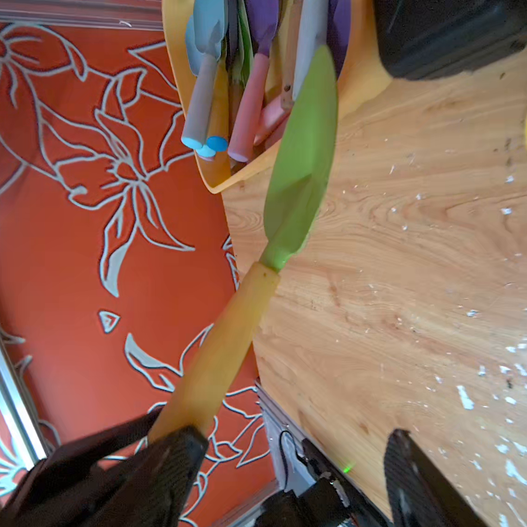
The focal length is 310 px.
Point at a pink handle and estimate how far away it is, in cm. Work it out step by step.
Position in the image: (255, 89)
Edge pixels: (237, 161), (263, 54)
Span in the image = √((263 − 237)² + (161 − 54)²) = 110 px
True span ≈ 11.3 cm
Depth = focal length × true span ÷ span in the image = 310 × 11.3 ÷ 110 = 31.8 cm
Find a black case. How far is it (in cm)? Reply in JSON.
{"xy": [437, 39], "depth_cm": 14.5}
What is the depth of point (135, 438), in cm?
17.2
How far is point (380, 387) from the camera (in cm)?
35.2
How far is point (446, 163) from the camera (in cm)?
22.2
